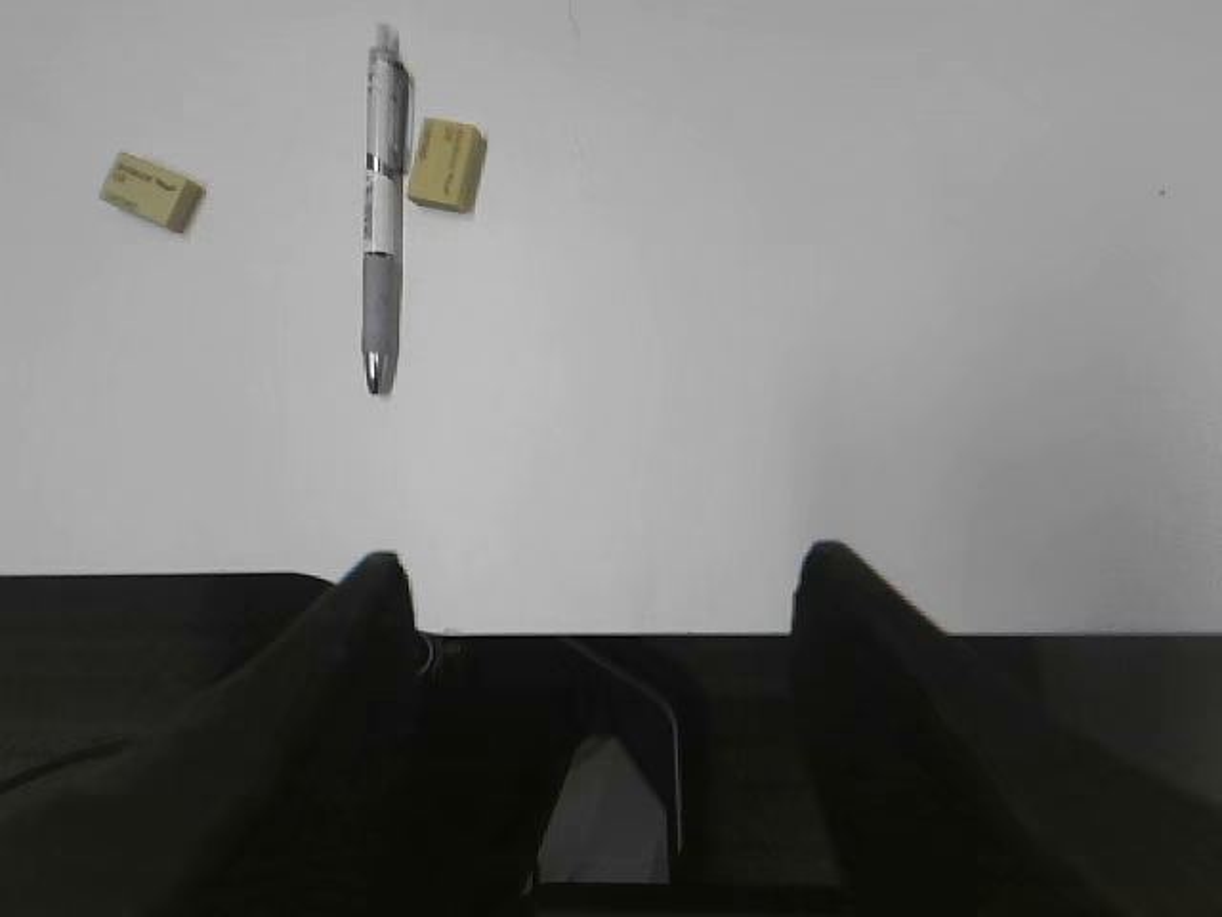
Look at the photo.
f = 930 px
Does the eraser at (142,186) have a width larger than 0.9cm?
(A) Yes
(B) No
(A)
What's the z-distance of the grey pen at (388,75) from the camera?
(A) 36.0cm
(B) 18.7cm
(A)
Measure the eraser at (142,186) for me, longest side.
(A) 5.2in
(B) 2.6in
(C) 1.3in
(C)
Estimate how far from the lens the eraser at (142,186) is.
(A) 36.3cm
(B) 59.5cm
(A)
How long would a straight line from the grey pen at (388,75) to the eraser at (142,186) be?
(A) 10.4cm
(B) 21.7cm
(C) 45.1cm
(A)
